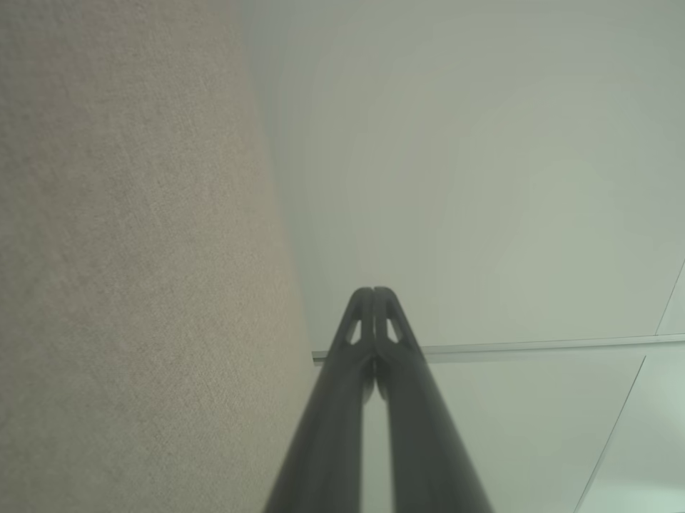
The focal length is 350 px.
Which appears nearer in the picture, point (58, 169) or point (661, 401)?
point (58, 169)

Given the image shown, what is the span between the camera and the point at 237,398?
0.304 m

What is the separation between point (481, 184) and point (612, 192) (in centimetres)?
22.2

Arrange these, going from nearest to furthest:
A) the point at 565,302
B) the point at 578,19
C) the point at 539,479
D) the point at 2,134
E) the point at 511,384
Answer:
the point at 2,134
the point at 578,19
the point at 565,302
the point at 511,384
the point at 539,479

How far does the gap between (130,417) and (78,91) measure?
16.3 cm

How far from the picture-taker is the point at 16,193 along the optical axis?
0.140 metres

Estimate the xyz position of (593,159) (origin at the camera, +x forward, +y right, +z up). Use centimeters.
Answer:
(52.4, 40.4, 15.8)

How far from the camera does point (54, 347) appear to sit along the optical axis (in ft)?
0.510

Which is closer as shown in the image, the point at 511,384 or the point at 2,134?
the point at 2,134

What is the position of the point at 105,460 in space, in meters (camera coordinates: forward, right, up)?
(0.178, -0.115, -0.100)

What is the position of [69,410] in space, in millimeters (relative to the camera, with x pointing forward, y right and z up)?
(161, -120, -68)

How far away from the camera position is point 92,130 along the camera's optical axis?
0.172m

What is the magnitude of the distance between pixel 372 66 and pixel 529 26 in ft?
0.771

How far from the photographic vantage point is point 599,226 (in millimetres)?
570

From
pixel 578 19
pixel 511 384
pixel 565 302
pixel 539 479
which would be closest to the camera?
pixel 578 19

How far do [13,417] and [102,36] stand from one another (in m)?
0.177

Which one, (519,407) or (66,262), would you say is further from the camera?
(519,407)

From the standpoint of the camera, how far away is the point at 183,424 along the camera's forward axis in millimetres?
233

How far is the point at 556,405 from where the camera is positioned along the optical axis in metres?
0.758

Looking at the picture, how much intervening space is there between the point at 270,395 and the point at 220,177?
228 millimetres

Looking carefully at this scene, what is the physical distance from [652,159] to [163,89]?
68.3cm

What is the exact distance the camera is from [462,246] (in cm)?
63.2

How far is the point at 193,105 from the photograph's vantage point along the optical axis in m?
0.256
